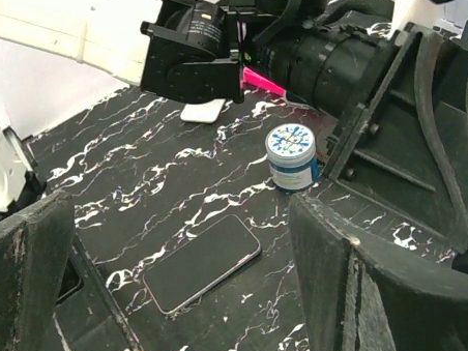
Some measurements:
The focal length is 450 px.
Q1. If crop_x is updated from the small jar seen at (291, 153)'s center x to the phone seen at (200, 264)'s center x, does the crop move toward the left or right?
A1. left

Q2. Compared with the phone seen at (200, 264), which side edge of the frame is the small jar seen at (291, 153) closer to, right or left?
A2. right

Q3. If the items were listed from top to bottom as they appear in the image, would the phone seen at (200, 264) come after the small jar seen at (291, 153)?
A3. yes

